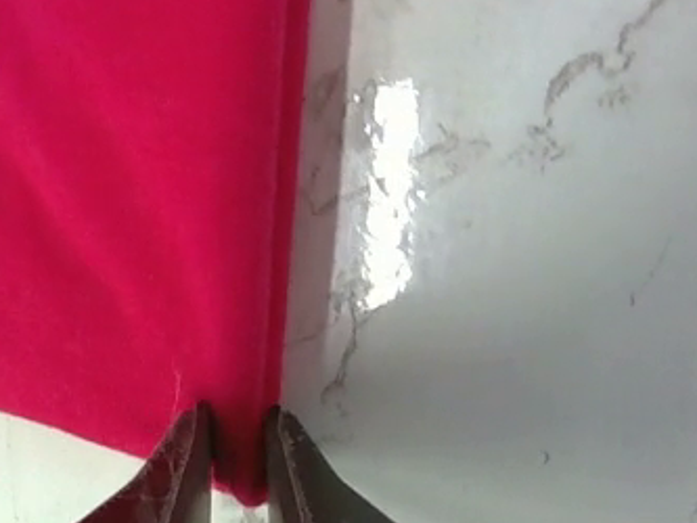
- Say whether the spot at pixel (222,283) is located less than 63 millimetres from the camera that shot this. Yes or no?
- no
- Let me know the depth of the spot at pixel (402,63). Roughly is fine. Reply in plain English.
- The camera's distance to the spot at pixel (402,63) comes out to 128 millimetres.
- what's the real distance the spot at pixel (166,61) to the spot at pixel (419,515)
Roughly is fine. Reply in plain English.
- The spot at pixel (166,61) and the spot at pixel (419,515) sit about 90 millimetres from each other.
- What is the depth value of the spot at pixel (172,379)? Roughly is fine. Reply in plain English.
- The picture puts the spot at pixel (172,379) at a depth of 154 millimetres.
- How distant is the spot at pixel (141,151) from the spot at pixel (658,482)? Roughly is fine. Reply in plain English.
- The distance separating the spot at pixel (658,482) and the spot at pixel (141,151) is roughly 100 millimetres.
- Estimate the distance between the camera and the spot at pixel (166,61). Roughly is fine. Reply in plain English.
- From the lens, the spot at pixel (166,61) is about 140 millimetres away.
